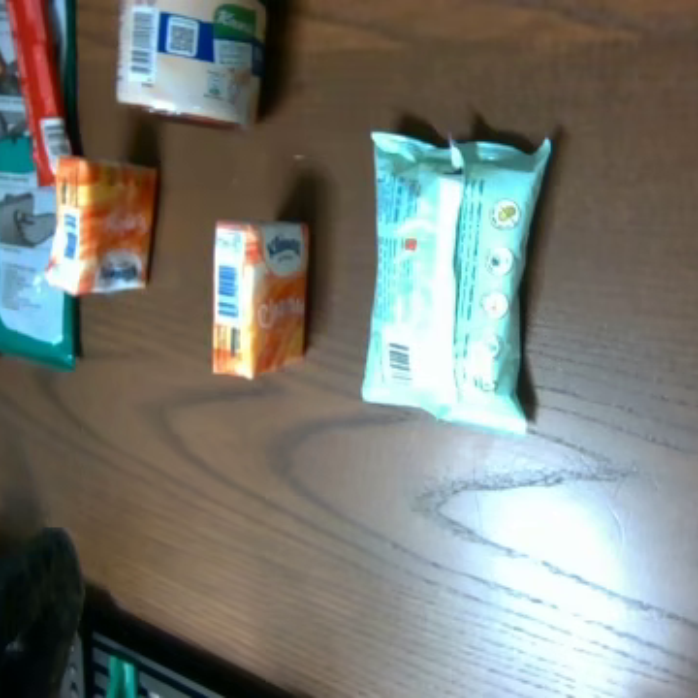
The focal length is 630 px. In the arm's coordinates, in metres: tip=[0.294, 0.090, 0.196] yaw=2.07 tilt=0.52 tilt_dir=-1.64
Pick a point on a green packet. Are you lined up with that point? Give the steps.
Green packet: pixel (456, 192)
Going straight down, the gripper lands at: (591, 359)
Error right in the picture ~ -0.054 m
Error up in the picture ~ 0.072 m
Picture right, in the arm's axes = (cos(yaw), sin(yaw)) = (cos(2.07), sin(2.07)) = (-0.479, 0.878)
Picture up, in the arm's axes = (-sin(yaw), cos(yaw)) = (-0.878, -0.479)
Move = error right * picture right + error up * picture up = -0.054 * (-0.479, 0.878) + 0.072 * (-0.878, -0.479) = (-0.037, -0.082) m
New position = tip + move = (0.294, 0.090) + (-0.037, -0.082) = (0.257, 0.008) m
Length of the move = sqrt((-0.037)**2 + (-0.082)**2) = 0.090 m
Lined up (within 0.02 m)? 0.090 >= 0.02, so no
